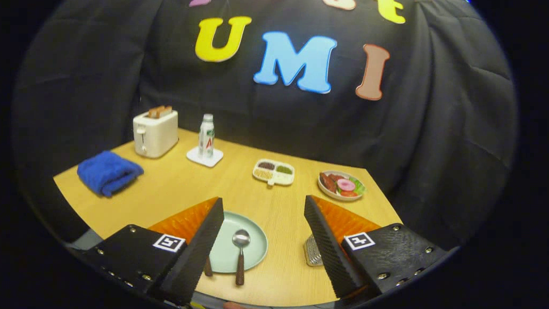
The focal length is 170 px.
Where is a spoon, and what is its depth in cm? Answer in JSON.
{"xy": [239, 255], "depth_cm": 26.9}
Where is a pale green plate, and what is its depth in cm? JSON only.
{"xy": [257, 243], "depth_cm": 30.9}
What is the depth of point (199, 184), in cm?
52.3
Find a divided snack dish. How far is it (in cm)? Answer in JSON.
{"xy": [274, 171], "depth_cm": 66.1}
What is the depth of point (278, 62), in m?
0.756
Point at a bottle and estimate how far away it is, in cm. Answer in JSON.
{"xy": [206, 136], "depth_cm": 65.9}
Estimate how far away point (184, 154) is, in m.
0.710
